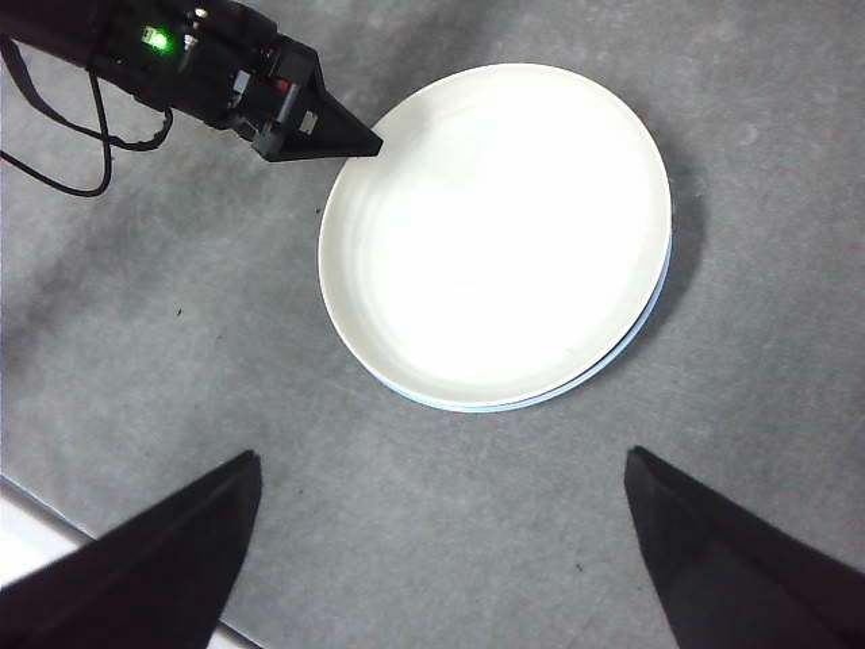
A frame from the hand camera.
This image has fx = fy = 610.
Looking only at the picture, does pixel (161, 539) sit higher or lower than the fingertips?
lower
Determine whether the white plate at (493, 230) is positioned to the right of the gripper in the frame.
yes
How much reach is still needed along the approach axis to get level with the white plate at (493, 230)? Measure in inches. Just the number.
10.5
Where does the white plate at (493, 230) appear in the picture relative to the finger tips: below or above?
above
